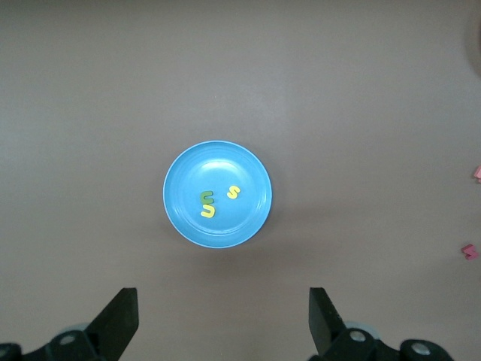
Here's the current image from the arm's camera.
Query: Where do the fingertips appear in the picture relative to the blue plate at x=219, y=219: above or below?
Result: Below.
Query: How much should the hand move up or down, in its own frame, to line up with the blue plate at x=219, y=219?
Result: 4.0 cm down.
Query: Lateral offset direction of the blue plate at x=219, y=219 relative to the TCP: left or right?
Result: Left.
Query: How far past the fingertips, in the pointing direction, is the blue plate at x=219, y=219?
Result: 38.5 cm.
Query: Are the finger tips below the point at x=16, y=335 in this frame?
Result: No.
